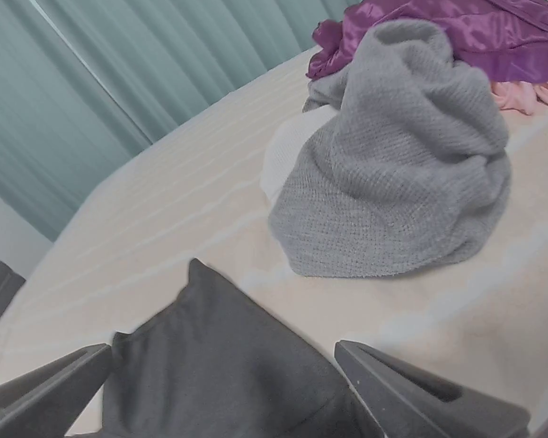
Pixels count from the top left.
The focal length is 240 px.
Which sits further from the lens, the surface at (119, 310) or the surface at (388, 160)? surface at (119, 310)
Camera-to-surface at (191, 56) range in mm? 1095
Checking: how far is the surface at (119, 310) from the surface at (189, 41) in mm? 1327
